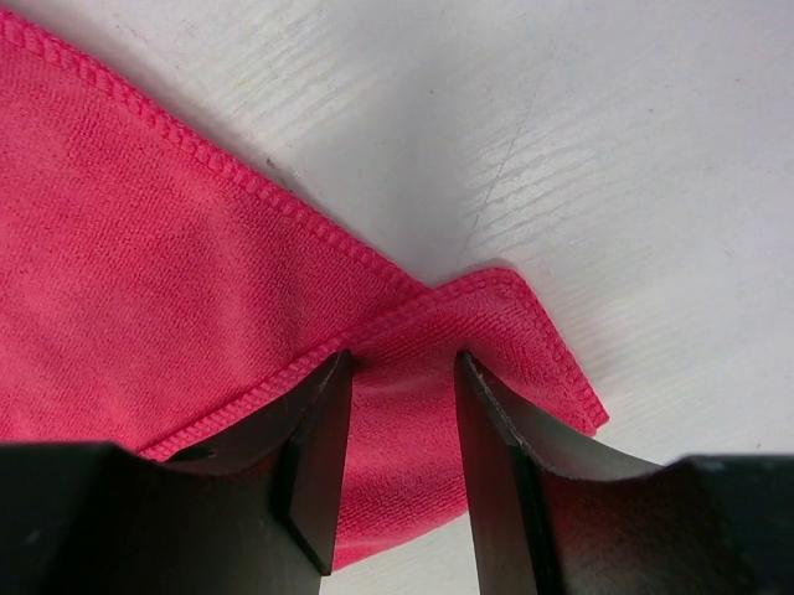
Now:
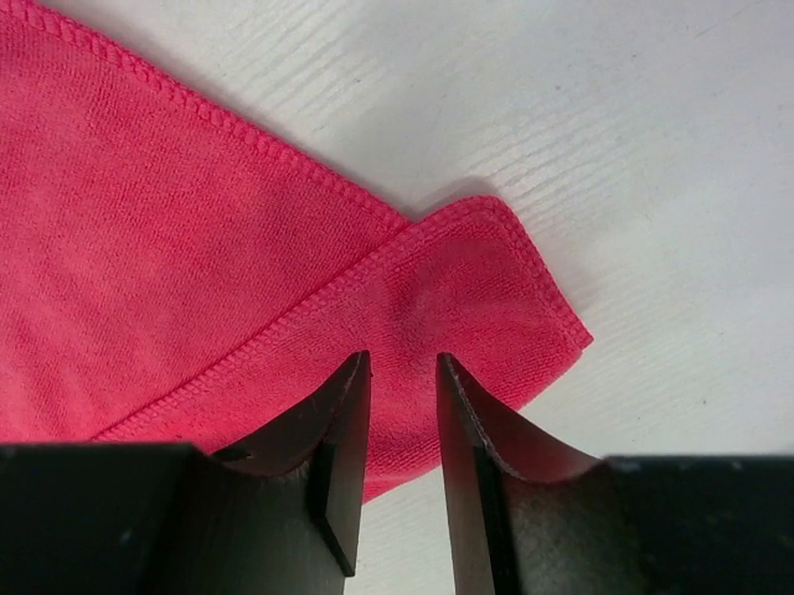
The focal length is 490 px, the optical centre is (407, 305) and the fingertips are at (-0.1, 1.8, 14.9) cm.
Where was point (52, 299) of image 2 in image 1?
[7, 339]
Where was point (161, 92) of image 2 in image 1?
[155, 128]
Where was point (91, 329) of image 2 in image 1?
[51, 373]
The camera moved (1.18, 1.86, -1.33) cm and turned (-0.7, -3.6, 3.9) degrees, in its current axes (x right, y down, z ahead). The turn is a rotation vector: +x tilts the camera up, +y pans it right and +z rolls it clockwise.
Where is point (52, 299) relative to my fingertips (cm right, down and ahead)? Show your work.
In image 1: (7, 339)
Lens distortion: small
Without the rotation = (7, 339) rotated by (0.7, 3.6, -3.9) degrees = (59, 356)
Shift in y = 356 − 299 = 57 px
Pixels from centre = 356 − 305 = 51 px
Depth = (focal length × move down − pixels from centre × move ahead) / shift = (490 × 1.86 − 51 × (-1.33)) / 57 = (911.4 − (-67.83)) / 57 = 979.23 / 57 = 17.2 cm
Right of the camera = (x − centre x) × depth / focal length = (52 − 407) × 17.2 / 490 = -12.5 cm
Down from the camera = (y − centre y) × depth / focal length = (299 − 305) × 17.2 / 490 = -0.2 cm
Offset = (right, down, depth) − fingertips = (-12.5, -0.2, 17.2) − (-0.1, 1.8, 14.9) = (-12.4, -2.0, 2.3) cm
Between the fingers? no
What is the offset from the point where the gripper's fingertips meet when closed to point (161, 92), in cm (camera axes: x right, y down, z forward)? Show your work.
In image 1: (155, 128)
Lens distortion: small
Without the rotation = (155, 128) rotated by (0.7, 3.6, -3.9) degrees = (181, 143)
Shift in y = 143 − 92 = 51 px
Pixels from centre = 143 − 305 = -162 px
Depth = (focal length × move down − pixels from centre × move ahead) / shift = (490 × 1.86 − (-162) × (-1.33)) / 51 = (911.4 − 215.46) / 51 = 695.94 / 51 = 13.6 cm
Right of the camera = (x − centre x) × depth / focal length = (161 − 407) × 13.6 / 490 = -6.8 cm
Down from the camera = (y − centre y) × depth / focal length = (92 − 305) × 13.6 / 490 = -5.9 cm
Offset = (right, down, depth) − fingertips = (-6.8, -5.9, 13.6) − (-0.1, 1.8, 14.9) = (-6.7, -7.7, -1.3) cm
Between the fingers? no
